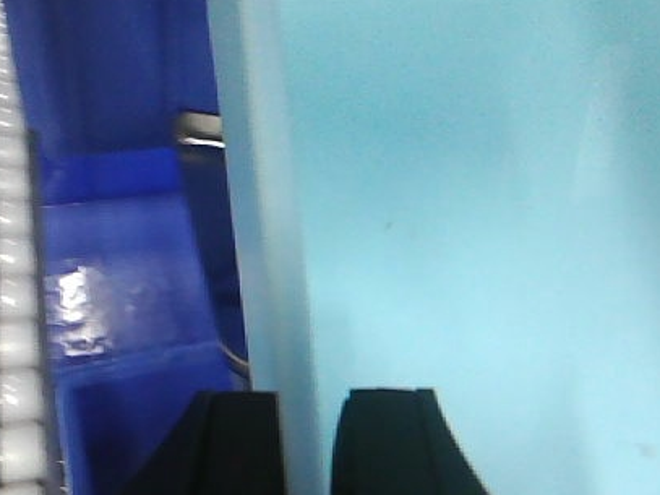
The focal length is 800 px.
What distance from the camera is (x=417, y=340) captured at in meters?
0.211

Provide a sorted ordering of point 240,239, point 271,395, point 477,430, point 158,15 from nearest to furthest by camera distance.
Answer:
point 271,395, point 240,239, point 477,430, point 158,15

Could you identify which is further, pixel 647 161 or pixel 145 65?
pixel 145 65

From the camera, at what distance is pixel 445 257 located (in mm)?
215

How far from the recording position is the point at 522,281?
214 millimetres

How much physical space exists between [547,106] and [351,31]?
0.190 ft

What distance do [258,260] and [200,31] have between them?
1.498 ft

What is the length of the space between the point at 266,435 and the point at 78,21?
492 millimetres

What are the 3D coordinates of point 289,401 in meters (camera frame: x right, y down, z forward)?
(-0.005, 0.020, 0.104)

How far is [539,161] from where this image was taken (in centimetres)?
21.9

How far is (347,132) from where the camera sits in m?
0.222

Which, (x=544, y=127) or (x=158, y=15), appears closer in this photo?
(x=544, y=127)

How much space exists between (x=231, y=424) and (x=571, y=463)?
0.431 feet

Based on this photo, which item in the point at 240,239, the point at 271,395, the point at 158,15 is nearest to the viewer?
the point at 271,395

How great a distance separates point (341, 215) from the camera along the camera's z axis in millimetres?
221

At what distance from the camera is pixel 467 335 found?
212 millimetres

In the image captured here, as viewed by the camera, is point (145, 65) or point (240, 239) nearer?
point (240, 239)

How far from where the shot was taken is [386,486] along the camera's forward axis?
0.293 ft

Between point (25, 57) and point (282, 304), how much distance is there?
510 millimetres

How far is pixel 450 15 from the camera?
8.71 inches

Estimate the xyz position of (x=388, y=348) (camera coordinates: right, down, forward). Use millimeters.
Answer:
(15, 26, 210)

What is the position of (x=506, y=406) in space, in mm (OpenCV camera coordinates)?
(45, 40, 209)

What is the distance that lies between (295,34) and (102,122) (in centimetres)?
43.9
